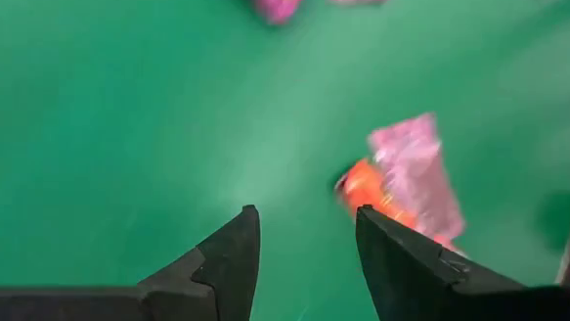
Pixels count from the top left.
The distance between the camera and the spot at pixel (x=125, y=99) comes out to 8.3 in.
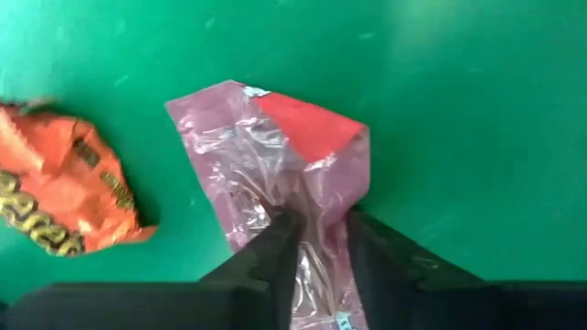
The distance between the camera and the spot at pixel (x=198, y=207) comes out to 4.8 in.
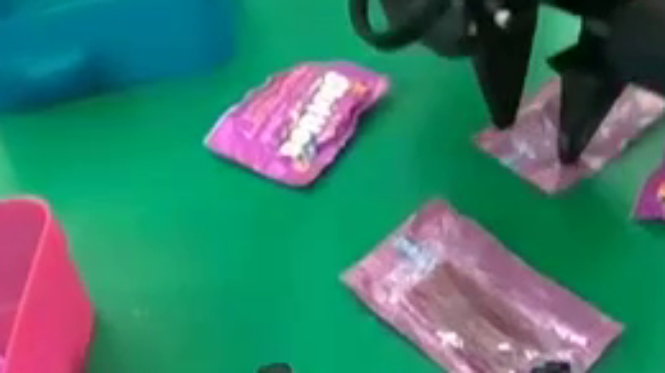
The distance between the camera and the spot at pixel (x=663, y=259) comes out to 14.0 in.
